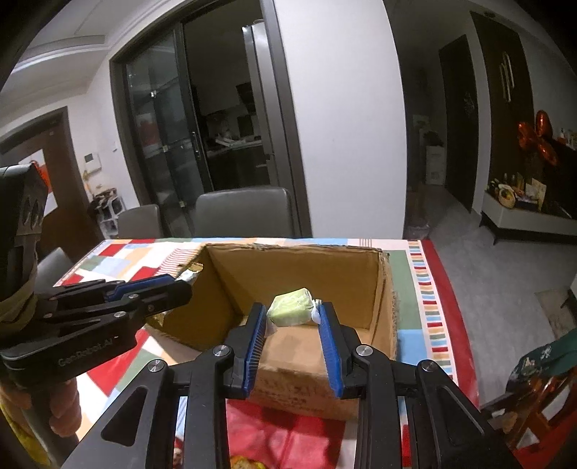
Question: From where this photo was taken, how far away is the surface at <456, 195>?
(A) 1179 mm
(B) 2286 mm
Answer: B

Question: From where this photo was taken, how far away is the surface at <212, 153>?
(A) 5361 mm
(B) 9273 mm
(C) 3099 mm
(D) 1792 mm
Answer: C

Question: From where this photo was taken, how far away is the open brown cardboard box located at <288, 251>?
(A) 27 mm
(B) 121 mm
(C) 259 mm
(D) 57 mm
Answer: C

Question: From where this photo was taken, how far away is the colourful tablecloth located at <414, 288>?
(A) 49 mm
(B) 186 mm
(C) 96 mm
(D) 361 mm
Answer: D

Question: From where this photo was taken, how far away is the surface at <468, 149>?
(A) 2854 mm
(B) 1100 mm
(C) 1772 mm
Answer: C

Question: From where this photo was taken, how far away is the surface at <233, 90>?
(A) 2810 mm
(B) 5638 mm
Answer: A

